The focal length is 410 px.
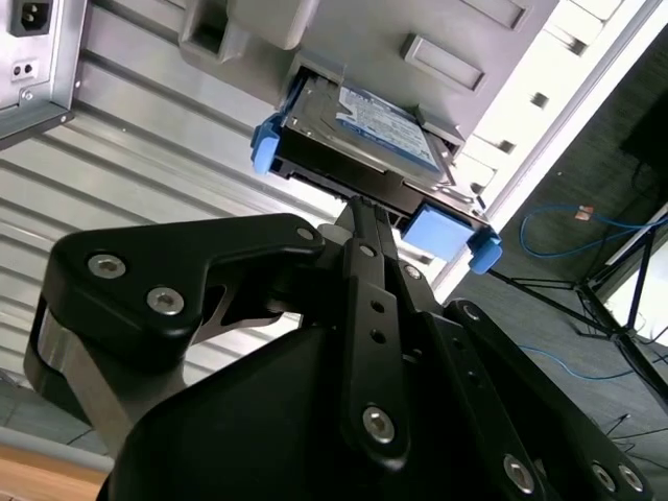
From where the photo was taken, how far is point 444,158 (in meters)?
0.238

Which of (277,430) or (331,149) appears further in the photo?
(331,149)

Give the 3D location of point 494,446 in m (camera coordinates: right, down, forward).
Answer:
(0.027, 0.033, 0.069)

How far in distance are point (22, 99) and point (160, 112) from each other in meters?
0.087

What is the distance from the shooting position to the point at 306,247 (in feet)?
0.355

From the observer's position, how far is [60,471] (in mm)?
796

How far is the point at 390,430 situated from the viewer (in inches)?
2.56

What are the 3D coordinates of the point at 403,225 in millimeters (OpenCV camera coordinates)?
(32, -10, 189)

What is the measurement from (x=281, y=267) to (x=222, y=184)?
262 millimetres

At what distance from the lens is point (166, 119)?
0.321 metres

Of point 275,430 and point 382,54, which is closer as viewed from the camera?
point 275,430

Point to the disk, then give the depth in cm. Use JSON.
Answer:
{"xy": [382, 125], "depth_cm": 23.2}

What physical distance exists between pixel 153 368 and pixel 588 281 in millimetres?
1408

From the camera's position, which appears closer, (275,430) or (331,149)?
(275,430)

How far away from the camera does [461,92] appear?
28.8 cm

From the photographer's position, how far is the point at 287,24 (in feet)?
0.509

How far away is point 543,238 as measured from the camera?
1273mm

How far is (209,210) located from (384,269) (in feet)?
0.883
